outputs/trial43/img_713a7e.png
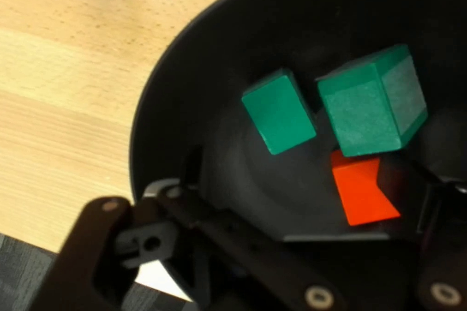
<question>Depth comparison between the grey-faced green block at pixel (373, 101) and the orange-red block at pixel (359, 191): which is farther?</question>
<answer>orange-red block</answer>
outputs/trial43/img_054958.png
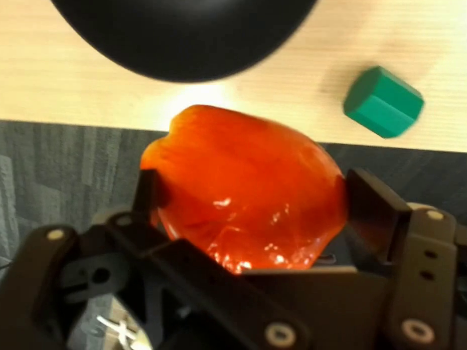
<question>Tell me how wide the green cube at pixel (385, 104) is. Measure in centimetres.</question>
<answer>5.4</answer>
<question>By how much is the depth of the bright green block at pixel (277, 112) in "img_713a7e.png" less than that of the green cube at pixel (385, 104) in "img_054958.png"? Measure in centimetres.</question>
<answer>8.2</answer>
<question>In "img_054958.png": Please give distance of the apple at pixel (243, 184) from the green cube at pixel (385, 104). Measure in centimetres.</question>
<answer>17.4</answer>
